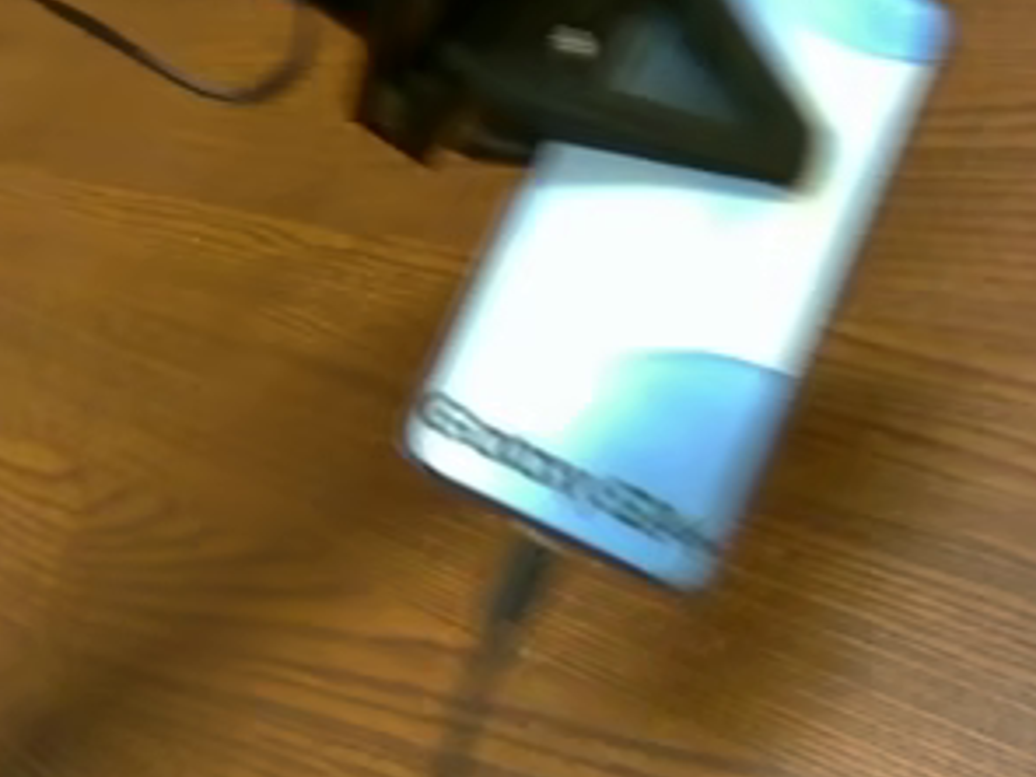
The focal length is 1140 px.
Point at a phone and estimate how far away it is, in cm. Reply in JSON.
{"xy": [652, 295], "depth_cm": 26.0}
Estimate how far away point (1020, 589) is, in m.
0.346
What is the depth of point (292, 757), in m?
0.426
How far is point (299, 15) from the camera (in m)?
0.683
